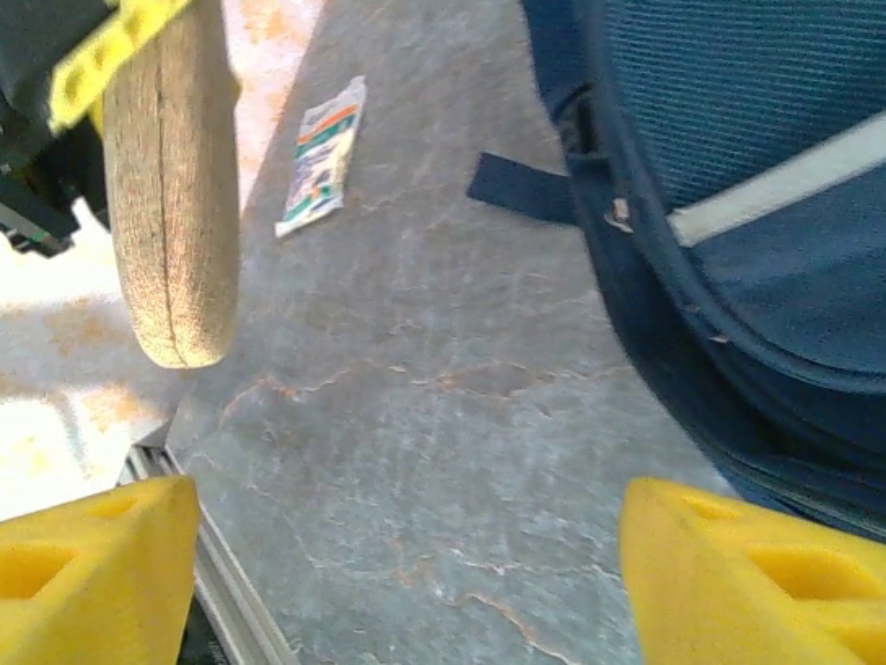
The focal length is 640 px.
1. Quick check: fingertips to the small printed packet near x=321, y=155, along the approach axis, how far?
17.0 inches forward.
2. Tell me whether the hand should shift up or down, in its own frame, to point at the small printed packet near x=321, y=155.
Down.
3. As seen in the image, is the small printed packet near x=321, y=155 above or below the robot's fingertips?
Above.
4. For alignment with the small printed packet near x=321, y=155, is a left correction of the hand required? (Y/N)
Y.
